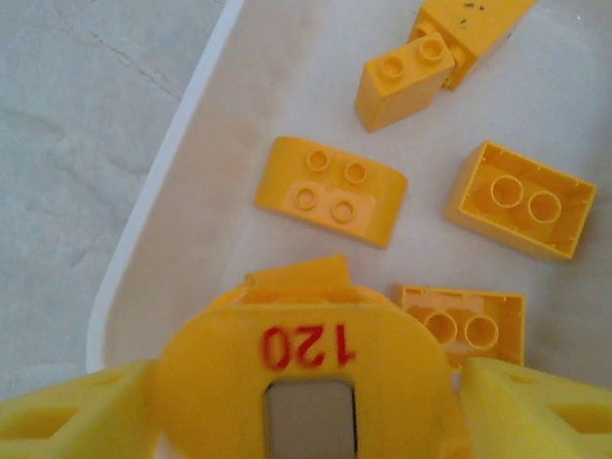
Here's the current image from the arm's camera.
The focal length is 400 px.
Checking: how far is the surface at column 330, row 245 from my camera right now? around 7.1 inches
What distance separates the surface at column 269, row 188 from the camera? around 6.6 inches
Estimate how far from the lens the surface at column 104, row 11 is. around 7.8 inches
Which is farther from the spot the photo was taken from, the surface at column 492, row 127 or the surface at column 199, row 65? the surface at column 492, row 127
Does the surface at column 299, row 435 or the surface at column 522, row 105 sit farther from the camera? the surface at column 522, row 105
